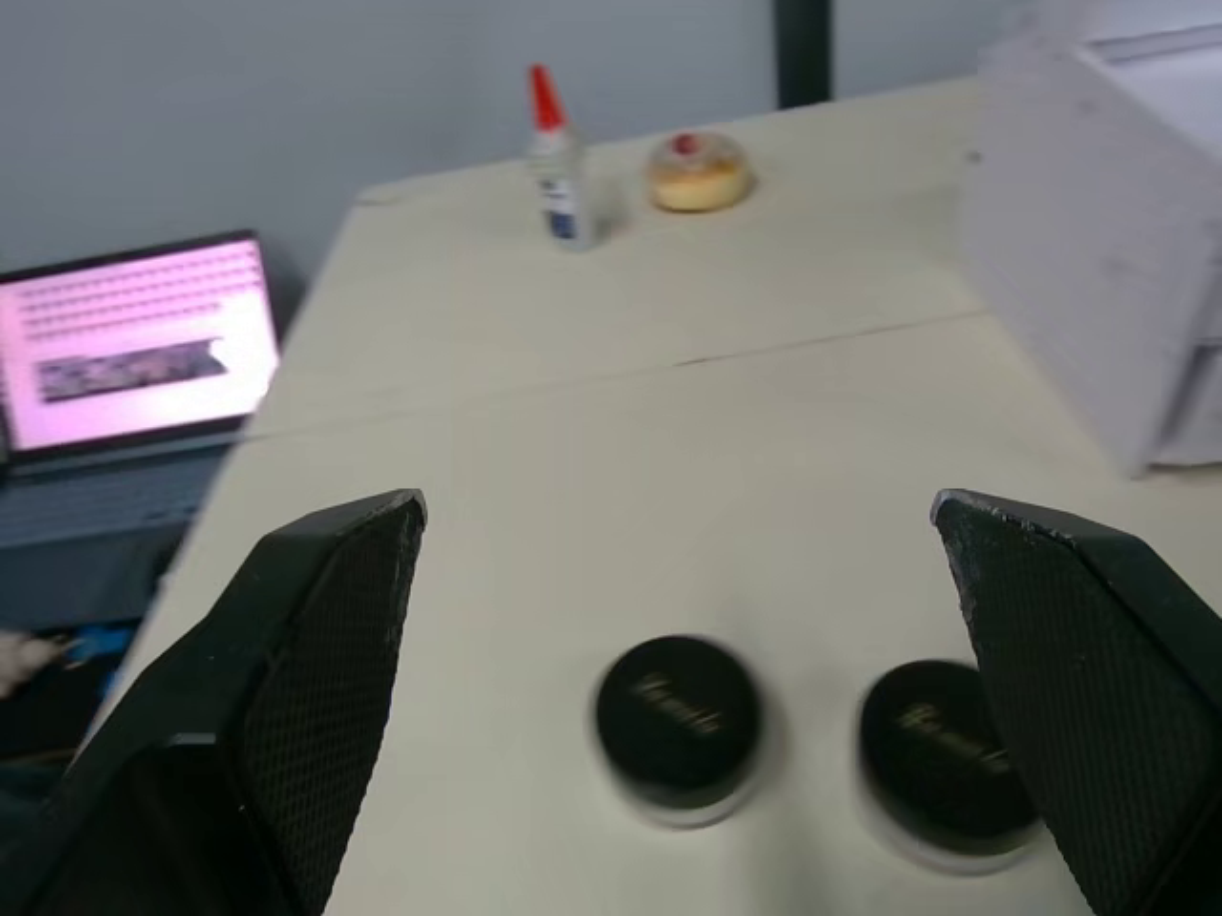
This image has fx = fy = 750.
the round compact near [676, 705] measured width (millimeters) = 49
